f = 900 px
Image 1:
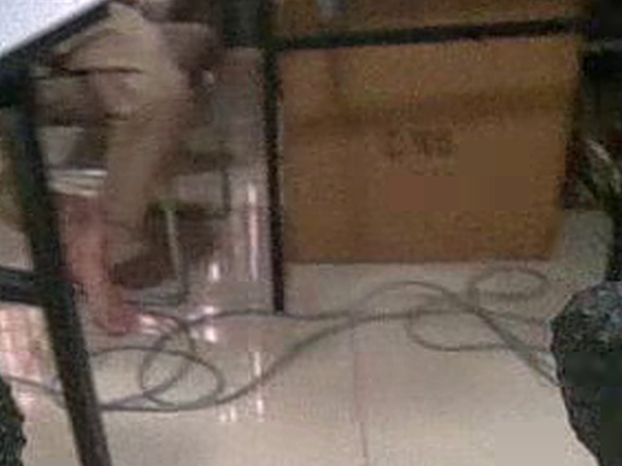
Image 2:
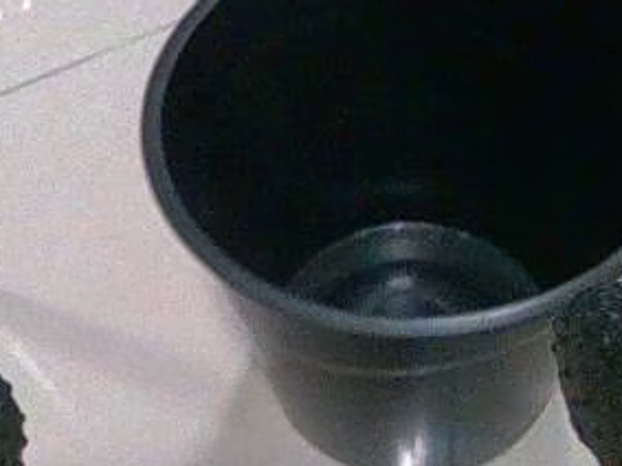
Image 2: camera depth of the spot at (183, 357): 65 cm.
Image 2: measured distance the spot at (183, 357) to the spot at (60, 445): 11 cm.
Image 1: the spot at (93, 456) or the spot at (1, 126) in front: The spot at (1, 126).
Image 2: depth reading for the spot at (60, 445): 62 cm.
